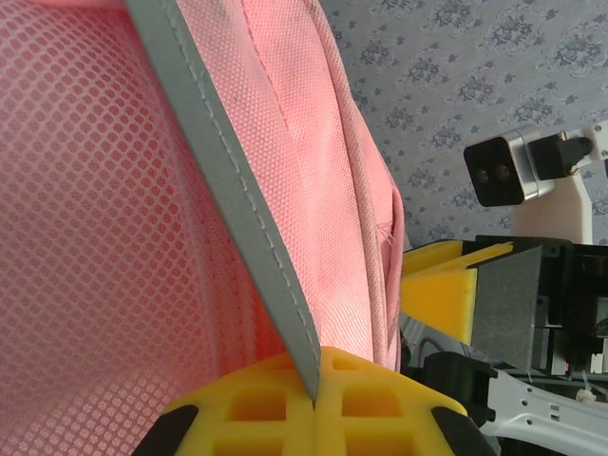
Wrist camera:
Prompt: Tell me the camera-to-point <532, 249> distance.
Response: 172mm

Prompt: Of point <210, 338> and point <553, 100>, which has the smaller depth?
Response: Point <210, 338>

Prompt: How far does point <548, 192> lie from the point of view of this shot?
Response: 211mm

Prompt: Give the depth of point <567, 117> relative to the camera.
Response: 529mm

